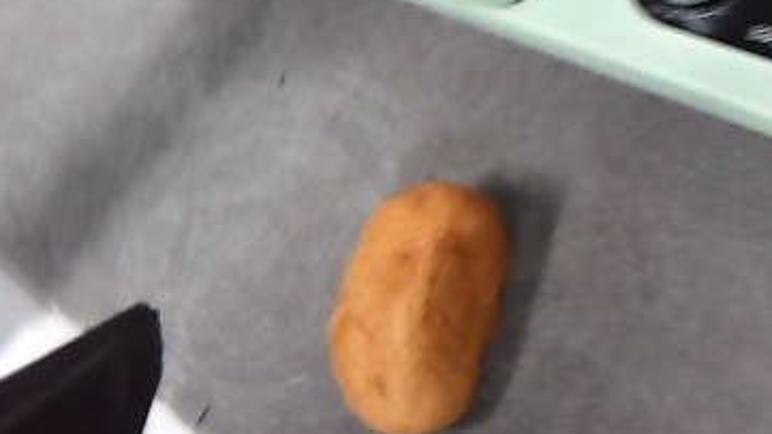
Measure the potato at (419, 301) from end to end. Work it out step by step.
True span ≈ 9.0 cm
Endpoints: (377, 430), (458, 187)
Span in the image = √((458 − 377)² + (430 − 187)²) = 256 px
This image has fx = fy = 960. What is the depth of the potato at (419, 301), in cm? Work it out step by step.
Distance = focal length × true span / span in the image = 960 × 9.0 / 256 = 33.8 cm
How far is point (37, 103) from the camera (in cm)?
56.1
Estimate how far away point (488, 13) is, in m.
0.359
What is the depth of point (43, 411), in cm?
9.7
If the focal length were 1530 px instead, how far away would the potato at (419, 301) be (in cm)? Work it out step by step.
Distance = focal length × true span / span in the image = 1530 × 9.0 / 256 = 53.8 cm
